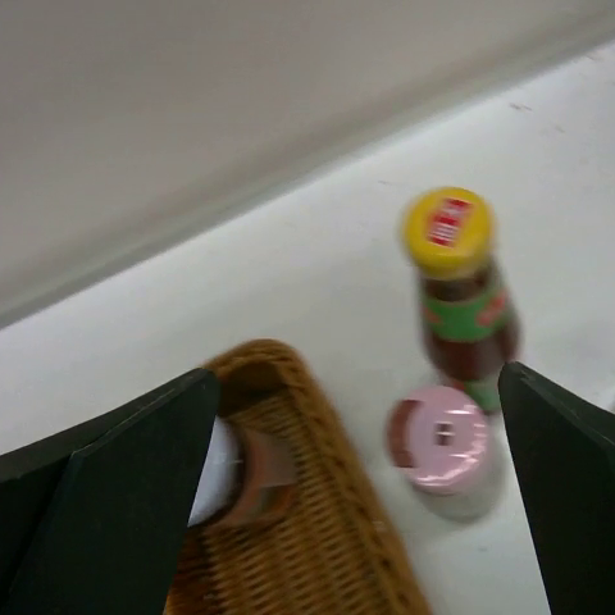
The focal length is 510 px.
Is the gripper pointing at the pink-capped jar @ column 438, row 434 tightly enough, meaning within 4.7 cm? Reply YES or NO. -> NO
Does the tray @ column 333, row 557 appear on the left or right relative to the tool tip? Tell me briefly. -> From what I can see, left.
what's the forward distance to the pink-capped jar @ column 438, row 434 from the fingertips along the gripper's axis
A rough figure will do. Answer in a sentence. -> That'd be 2 cm.
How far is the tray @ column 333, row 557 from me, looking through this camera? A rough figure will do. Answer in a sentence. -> Its depth is about 31 cm.
